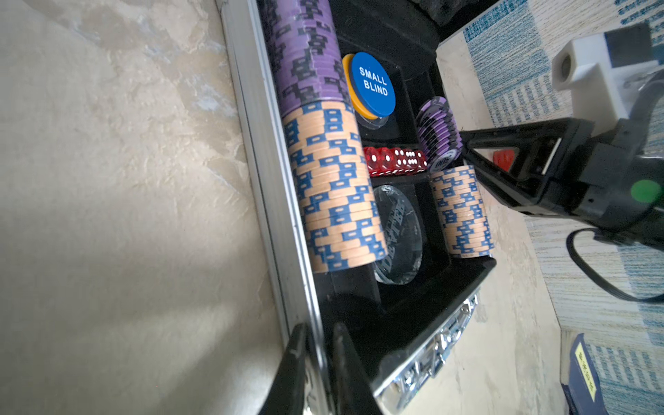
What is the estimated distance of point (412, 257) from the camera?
170 mm

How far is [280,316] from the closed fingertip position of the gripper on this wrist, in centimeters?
2.3

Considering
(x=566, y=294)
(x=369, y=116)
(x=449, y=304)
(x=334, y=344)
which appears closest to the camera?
(x=334, y=344)

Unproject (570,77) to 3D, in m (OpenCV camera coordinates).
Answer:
(0.219, -0.103, 0.204)

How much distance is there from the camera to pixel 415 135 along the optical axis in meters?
0.20

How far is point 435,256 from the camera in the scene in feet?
0.66

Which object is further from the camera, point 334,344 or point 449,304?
point 449,304

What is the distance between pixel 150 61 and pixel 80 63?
0.077ft

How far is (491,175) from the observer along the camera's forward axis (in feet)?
0.70

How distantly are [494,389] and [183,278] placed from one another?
0.990 ft

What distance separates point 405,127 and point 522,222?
1.255ft

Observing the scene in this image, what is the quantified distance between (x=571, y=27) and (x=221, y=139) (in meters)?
0.59

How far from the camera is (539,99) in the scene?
42.7cm

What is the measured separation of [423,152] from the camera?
0.662 ft

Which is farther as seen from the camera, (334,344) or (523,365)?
(523,365)

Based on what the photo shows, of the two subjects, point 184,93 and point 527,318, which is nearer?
point 184,93

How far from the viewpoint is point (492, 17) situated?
0.45m

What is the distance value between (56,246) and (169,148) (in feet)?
0.15

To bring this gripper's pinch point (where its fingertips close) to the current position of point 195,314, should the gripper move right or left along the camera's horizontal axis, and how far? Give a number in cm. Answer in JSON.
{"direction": "left", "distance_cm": 5.0}

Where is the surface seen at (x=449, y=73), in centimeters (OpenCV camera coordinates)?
(18.3, -17.3, 33.4)

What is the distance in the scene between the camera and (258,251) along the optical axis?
11.0 centimetres

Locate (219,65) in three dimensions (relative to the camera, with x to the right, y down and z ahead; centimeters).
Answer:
(-5.4, -6.7, 12.1)

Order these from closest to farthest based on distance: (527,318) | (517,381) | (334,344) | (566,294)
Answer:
(334,344)
(517,381)
(527,318)
(566,294)

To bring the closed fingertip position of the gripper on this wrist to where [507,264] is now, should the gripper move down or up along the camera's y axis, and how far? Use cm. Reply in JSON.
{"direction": "down", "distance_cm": 3.4}

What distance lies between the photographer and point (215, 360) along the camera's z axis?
0.09 m

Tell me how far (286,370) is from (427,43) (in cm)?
22.8

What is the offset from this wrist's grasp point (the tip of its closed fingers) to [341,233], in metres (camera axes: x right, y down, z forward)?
(0.008, -0.038, 0.004)
